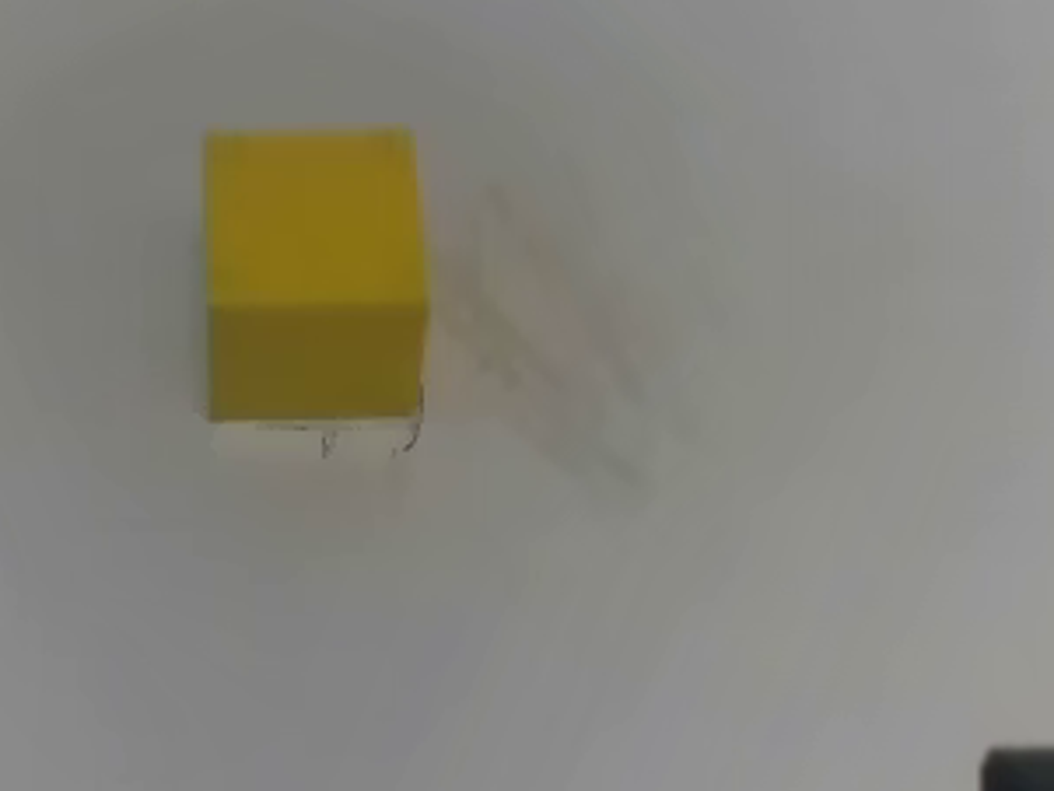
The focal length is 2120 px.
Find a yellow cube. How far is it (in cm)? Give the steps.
Position in the image: (313, 267)
Opposite edges: (314, 132), (320, 430)
Size in the image = √((320 - 314)² + (430 - 132)²) = 298 px
Actual size ≈ 5.6 cm
Depth = focal length · actual size / size in the image = 2120 · 5.6 / 298 = 39.8 cm
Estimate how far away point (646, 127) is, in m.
0.44
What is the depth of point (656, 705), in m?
0.37
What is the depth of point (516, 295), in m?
0.42
